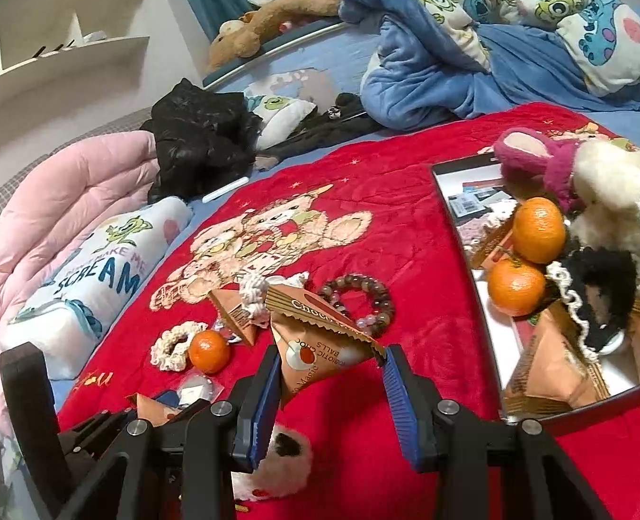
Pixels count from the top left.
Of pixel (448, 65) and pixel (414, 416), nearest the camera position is pixel (414, 416).
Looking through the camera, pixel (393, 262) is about 11 inches away.
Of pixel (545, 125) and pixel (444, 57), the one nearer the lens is pixel (545, 125).
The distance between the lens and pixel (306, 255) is 13 inches.
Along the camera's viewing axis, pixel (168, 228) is 27 inches out.
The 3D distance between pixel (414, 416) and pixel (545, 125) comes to 25 inches.
